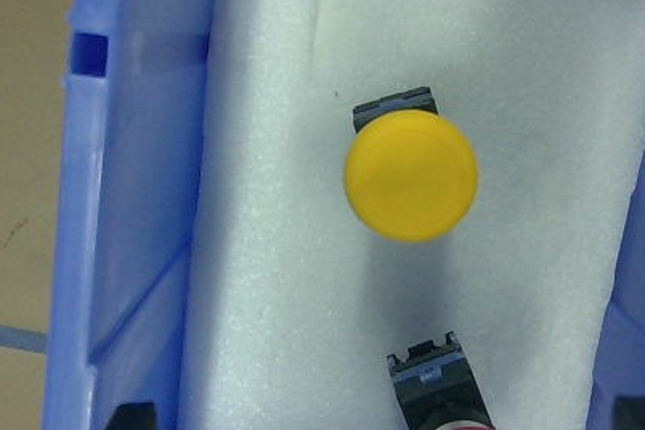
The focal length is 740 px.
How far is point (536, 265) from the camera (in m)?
0.28
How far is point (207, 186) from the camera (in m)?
0.28
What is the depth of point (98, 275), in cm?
19.5
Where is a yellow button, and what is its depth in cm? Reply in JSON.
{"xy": [409, 164], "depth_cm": 21.0}
